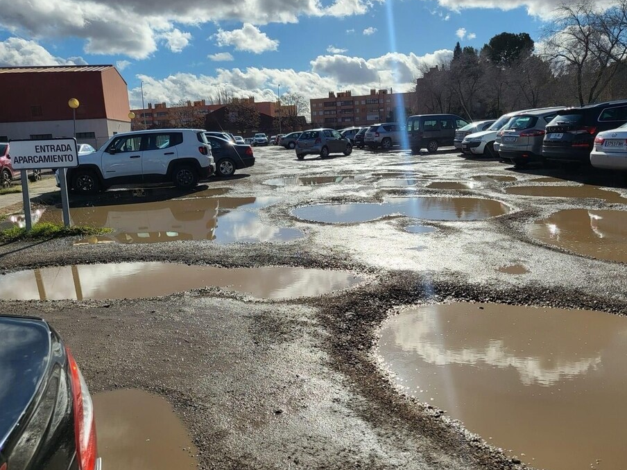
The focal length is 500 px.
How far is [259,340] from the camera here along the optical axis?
13.2 ft

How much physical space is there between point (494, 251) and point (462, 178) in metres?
8.60

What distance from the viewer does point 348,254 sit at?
640cm

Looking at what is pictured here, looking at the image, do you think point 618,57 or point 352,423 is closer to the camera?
point 352,423

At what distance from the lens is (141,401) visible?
10.5 ft

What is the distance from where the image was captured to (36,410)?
150 cm

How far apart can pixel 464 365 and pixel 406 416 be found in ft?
2.77

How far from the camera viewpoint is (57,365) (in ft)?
5.84

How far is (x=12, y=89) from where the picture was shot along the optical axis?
41928 millimetres

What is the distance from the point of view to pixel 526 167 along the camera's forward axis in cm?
1625

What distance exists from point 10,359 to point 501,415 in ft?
8.42

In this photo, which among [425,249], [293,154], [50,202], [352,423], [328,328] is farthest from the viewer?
[293,154]

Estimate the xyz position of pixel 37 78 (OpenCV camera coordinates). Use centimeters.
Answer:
(-2288, -1296, 4188)

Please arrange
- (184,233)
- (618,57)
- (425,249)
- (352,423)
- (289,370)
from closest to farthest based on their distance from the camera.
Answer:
(352,423) → (289,370) → (425,249) → (184,233) → (618,57)

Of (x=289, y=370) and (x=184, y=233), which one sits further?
(x=184, y=233)

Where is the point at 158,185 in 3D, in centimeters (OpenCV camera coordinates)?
(-487, -156, 1581)

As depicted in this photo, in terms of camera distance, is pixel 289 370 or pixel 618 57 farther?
pixel 618 57

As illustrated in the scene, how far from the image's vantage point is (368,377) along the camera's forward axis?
340 cm

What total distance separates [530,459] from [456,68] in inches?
2144

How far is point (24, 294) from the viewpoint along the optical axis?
18.2 ft

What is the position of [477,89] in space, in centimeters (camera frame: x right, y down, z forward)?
(1739, -1540, 5254)

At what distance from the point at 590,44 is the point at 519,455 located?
33726 millimetres

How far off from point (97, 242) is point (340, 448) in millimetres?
6507
